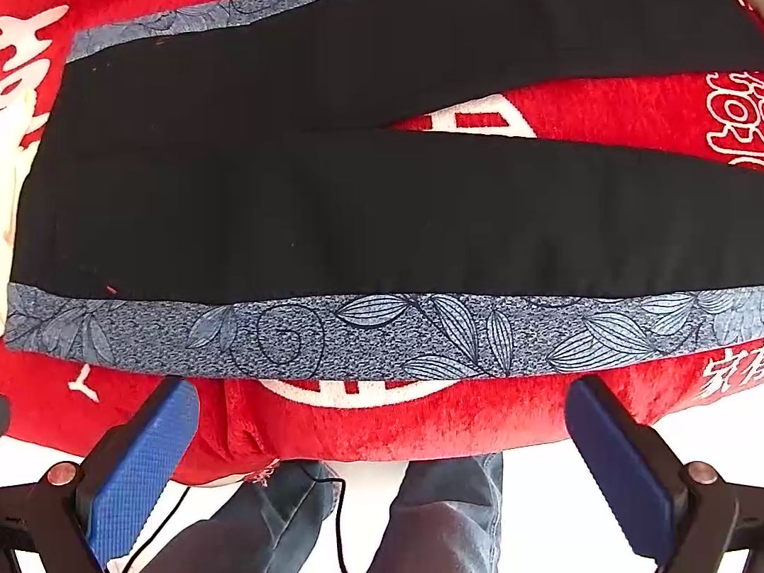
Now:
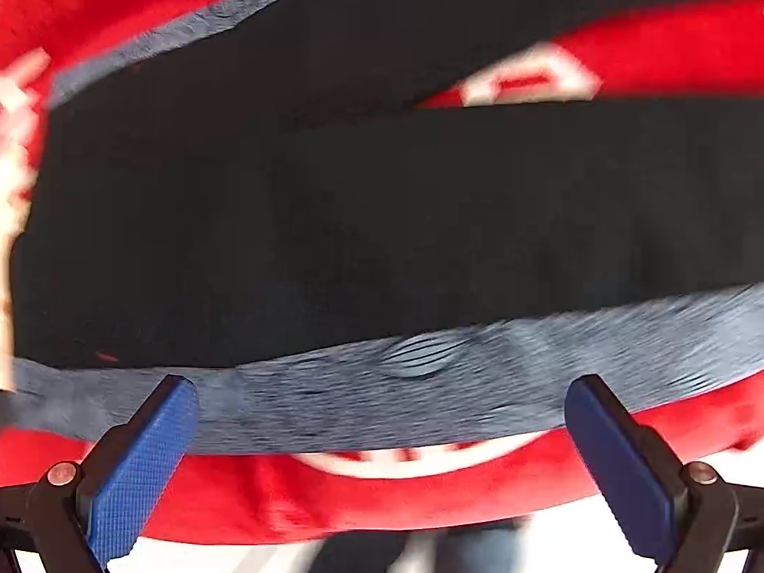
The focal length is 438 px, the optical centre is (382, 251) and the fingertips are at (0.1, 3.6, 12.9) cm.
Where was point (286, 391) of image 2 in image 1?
[266, 328]
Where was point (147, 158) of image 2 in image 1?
[165, 127]
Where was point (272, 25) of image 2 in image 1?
[284, 29]
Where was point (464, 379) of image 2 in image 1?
[403, 332]
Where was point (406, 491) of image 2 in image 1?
[348, 422]
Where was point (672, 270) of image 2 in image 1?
[566, 275]
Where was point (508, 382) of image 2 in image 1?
[435, 338]
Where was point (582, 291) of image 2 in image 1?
[498, 280]
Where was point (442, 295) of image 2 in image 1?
[395, 268]
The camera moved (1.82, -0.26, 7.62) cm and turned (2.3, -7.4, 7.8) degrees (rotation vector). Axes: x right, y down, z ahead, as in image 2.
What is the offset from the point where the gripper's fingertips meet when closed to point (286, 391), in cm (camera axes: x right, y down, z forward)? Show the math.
Match in image 1: (266, 328)
Lens distortion: small
With the camera's turn undone = (266, 328) rotated by (-2.3, 7.4, -7.8) degrees = (336, 355)
Parallax in x = 336 − 286 = 50 px
Pixels from centre = 336 − 382 = -46 px
Depth = (focal length × move right − pixels from centre × move ahead) / parallax = (438 × 1.82 − (-46) × 7.62) / 50 = (797.16 − (-350.52)) / 50 = 1147.68 / 50 = 23.0 cm
Right of the camera ≈ -5.3 cm
Down from the camera ≈ 7.8 cm
From the fingertips = (right, down, depth) − fingertips = (-5.3, 7.8, 23.0) − (0.1, 3.6, 12.9) = (-5.4, 4.2, 10.1) cm
If I closed now, would that point be between the fingertips? no
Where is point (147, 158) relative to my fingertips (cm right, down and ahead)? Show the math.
Match in image 1: (165, 127)
Lens distortion: significant, but it mostly cancels in the depth
With the camera's turn undone = (165, 127) rotated by (-2.3, 7.4, -7.8) degrees = (221, 177)
Parallax in x = 221 − 147 = 74 px
Pixels from centre = 221 − 382 = -161 px
Depth = (focal length × move right − pixels from centre × move ahead) / parallax = (438 × 1.82 − (-161) × 7.62) / 74 = (797.16 − (-1226.82)) / 74 = 2023.98 / 74 = 27.4 cm
Right of the camera ≈ -16.7 cm
Down from the camera ≈ -6.6 cm
From the fingertips = (right, down, depth) − fingertips = (-16.7, -6.6, 27.4) − (0.1, 3.6, 12.9) = (-16.8, -10.2, 14.5) cm
If I closed now, would that point be between the fingertips? no
